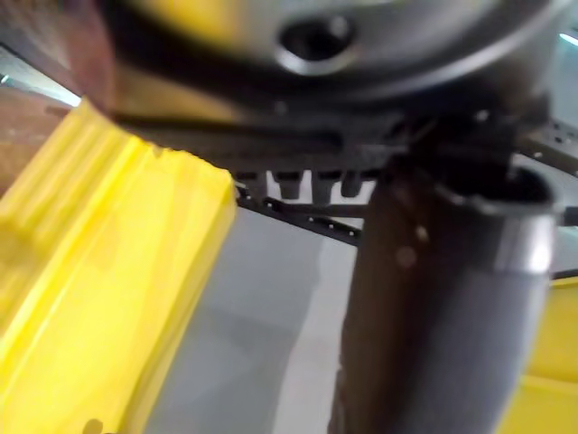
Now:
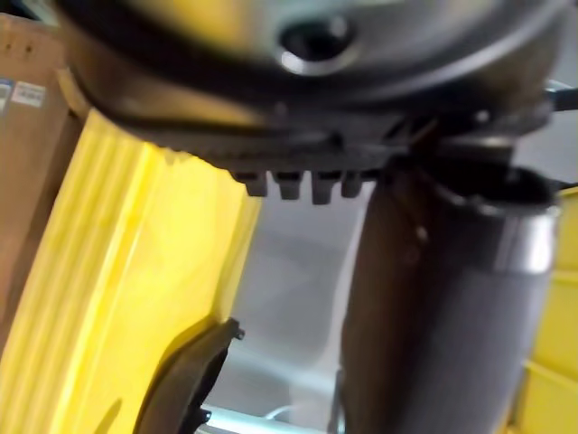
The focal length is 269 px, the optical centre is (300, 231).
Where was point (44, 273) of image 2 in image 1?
out of view
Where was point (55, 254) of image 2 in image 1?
out of view
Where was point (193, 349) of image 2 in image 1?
out of view
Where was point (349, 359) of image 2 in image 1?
on the gripper
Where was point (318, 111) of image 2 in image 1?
on the gripper
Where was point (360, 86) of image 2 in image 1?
on the gripper
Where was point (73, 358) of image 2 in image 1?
out of view
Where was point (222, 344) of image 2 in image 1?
out of view
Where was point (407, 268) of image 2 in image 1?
on the gripper
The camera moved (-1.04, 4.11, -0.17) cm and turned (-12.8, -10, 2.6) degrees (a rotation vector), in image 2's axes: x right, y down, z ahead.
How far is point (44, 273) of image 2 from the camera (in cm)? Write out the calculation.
Same point in image 1: out of view, so can't triangulate
Depth ≈ 17.2 cm
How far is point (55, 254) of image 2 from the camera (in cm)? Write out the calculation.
Same point in image 1: out of view, so can't triangulate
Depth ≈ 17.2 cm
